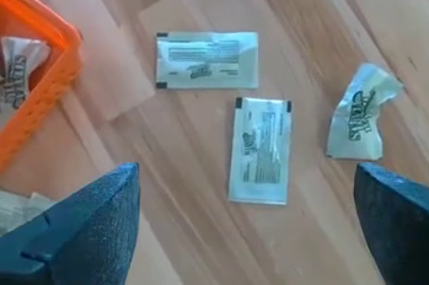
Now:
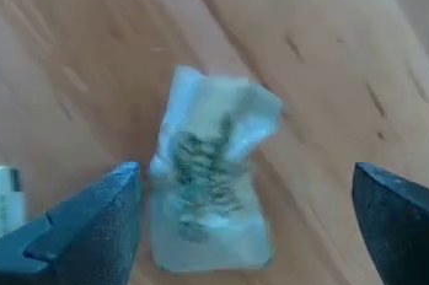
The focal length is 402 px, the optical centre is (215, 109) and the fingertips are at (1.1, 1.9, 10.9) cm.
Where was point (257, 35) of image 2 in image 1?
[395, 55]
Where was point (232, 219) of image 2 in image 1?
[369, 135]
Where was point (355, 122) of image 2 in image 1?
out of view
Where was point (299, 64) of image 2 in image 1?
[414, 69]
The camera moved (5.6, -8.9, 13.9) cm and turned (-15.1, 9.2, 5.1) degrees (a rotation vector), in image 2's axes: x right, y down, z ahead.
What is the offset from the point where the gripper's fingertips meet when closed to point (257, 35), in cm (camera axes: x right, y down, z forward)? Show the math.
Match in image 1: (395, 55)
Lens distortion: small
Corrected for the turn = (395, 55) rotated by (15.1, -9.2, -5.1) degrees = (322, -67)
Shift in y = -67 - 35 = -102 px
Pixels from centre = -67 - 109 = -176 px
Depth = (focal length · move down - pixels from centre · move ahead) / shift = (402 · (-8.9) - (-176) · 13.9) / (-102) = (-3577.8 - (-2446.4)) / (-102) = -1131.4 / (-102) = 11.1 cm
Right of the camera = (x - centre x) · depth / focal length = (257 - 215) · 11.1 / 402 = 1.2 cm
Down from the camera = (y - centre y) · depth / focal length = (35 - 109) · 11.1 / 402 = -2.0 cm
From the fingertips = (right, down, depth) - fingertips = (1.2, -2.0, 11.1) - (1.1, 1.9, 10.9) = (0.1, -3.9, 0.2) cm
Would closing now pinch that exact spot? no
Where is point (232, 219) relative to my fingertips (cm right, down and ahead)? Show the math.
Match in image 1: (369, 135)
Lens distortion: small
Corrected for the turn = (369, 135) rotated by (15.1, -9.2, -5.1) degrees = (298, 18)
Shift in y = 18 - 219 = -201 px
Pixels from centre = 18 - 109 = -91 px
Depth = (focal length · move down - pixels from centre · move ahead) / shift = (402 · (-8.9) - (-91) · 13.9) / (-201) = (-3577.8 - (-1264.9)) / (-201) = -2312.9 / (-201) = 11.5 cm
Right of the camera = (x - centre x) · depth / focal length = (232 - 215) · 11.5 / 402 = 0.5 cm
Down from the camera = (y - centre y) · depth / focal length = (219 - 109) · 11.5 / 402 = 3.1 cm
From the fingertips = (right, down, depth) - fingertips = (0.5, 3.1, 11.5) - (1.1, 1.9, 10.9) = (-0.6, 1.2, 0.6) cm
Would closing now pinch that exact spot? maybe
